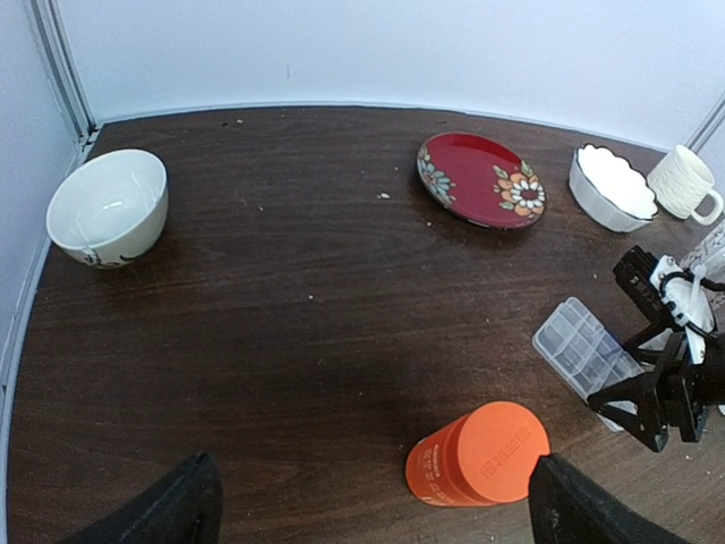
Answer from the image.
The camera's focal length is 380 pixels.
1. If the orange bottle located at (479,461) switched sides relative to the gripper, would it end up on the camera's left?
Yes
2. If air were blown at the red plate located at (479,180) from the photo's middle outward, which way would the red plate located at (479,180) be pushed, right or left?
Right
3. If this photo were flipped left-to-right, on which side would the orange bottle located at (479,461) appear, right or left?
Left
